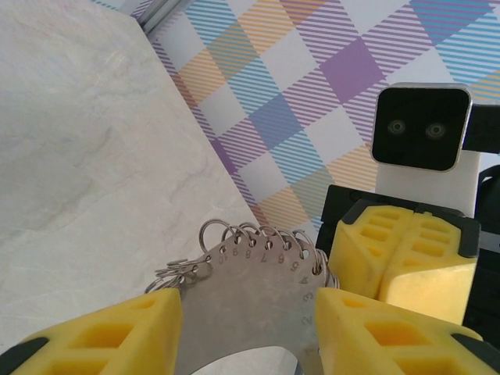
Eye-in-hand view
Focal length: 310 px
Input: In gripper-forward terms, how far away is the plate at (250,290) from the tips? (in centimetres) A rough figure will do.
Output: Something like 4 centimetres.
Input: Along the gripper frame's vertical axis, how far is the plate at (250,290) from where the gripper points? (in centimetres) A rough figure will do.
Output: You'd move 3 centimetres down.
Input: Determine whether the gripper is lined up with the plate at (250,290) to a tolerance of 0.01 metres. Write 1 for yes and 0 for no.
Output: 0
